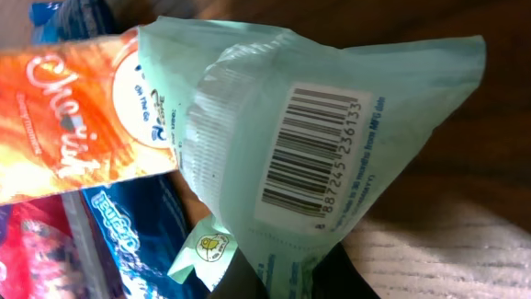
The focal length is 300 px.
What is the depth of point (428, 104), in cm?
6.5
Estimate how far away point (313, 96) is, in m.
0.064
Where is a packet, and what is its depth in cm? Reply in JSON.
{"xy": [79, 137], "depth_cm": 10.2}
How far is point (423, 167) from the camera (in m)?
0.083
